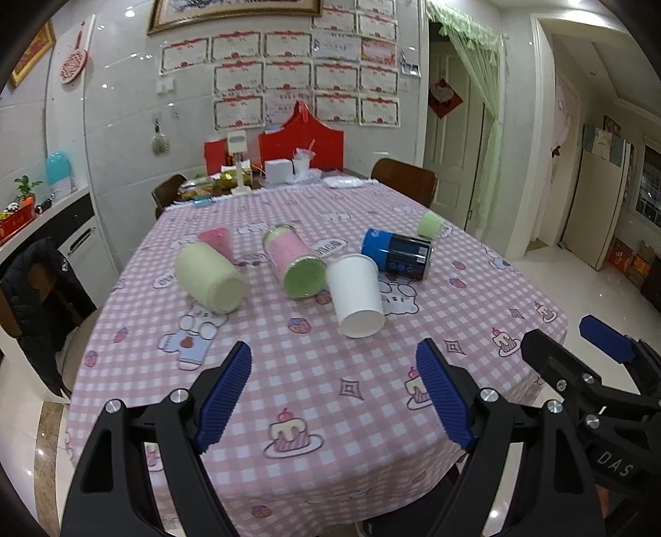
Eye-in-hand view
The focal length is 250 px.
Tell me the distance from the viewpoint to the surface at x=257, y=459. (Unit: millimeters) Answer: around 176 millimeters
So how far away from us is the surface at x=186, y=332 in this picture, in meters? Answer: around 0.299 meters
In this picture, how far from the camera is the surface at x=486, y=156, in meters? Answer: around 1.767 meters
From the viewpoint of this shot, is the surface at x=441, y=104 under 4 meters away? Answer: yes
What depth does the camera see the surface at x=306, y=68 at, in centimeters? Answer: around 103.8 centimeters
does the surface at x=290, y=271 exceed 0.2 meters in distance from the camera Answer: yes
